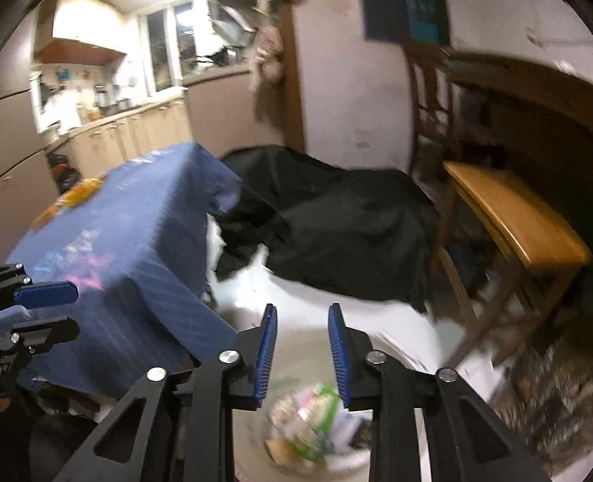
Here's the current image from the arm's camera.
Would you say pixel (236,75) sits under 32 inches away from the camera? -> no
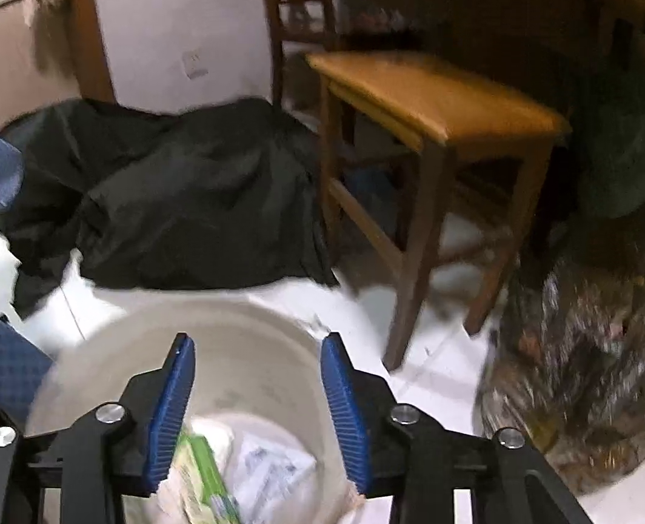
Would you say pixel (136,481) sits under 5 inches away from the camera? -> yes
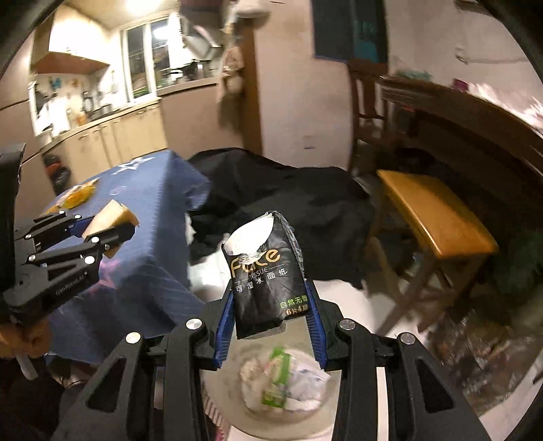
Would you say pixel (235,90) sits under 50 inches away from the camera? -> yes
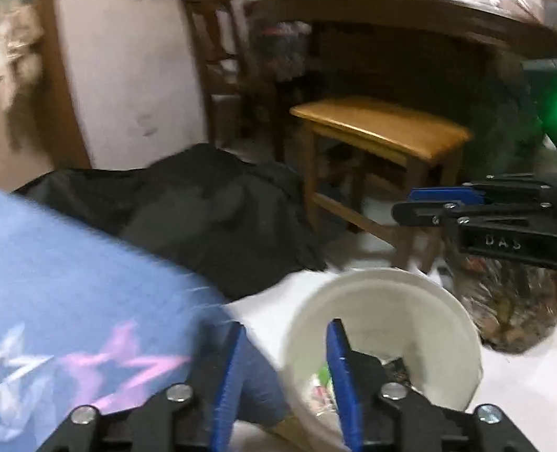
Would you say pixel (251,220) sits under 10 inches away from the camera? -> no
